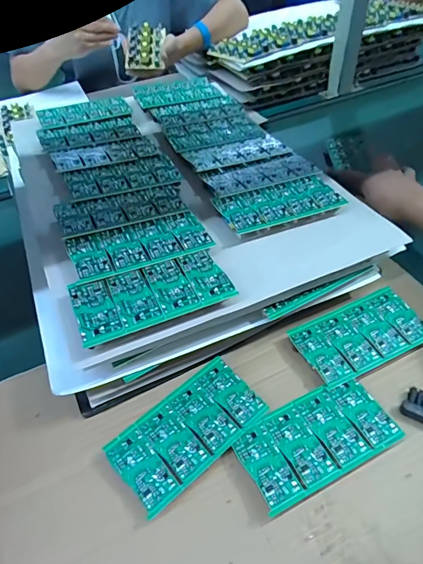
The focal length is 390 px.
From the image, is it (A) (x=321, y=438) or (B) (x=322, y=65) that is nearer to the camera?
(A) (x=321, y=438)

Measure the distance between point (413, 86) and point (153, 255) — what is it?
0.772 m

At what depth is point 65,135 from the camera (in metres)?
0.551

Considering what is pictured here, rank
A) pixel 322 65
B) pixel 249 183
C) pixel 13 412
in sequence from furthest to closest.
pixel 322 65
pixel 249 183
pixel 13 412

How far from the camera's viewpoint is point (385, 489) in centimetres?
33.1

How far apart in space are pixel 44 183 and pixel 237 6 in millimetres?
672

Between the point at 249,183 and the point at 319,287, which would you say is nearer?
the point at 319,287

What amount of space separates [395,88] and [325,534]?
33.67 inches

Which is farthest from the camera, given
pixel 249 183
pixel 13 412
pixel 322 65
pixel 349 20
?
pixel 322 65

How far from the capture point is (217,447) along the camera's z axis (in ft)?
1.118

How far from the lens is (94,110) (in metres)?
0.601

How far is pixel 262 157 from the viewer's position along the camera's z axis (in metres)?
0.515

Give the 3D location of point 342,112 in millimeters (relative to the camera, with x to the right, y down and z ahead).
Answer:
(264, -341, 782)

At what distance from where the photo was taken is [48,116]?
59.4 centimetres

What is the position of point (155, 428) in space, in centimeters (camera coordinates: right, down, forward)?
(-5.1, 13.3, 35.3)

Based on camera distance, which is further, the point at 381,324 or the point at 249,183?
the point at 249,183

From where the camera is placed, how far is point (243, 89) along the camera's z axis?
2.561ft

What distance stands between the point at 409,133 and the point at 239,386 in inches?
26.69

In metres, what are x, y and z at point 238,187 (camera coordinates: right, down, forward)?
(0.032, -0.111, 0.456)

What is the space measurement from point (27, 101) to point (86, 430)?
0.809 m

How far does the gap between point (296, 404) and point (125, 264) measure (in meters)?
0.208

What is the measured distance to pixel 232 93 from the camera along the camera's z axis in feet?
2.629

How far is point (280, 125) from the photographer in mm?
782
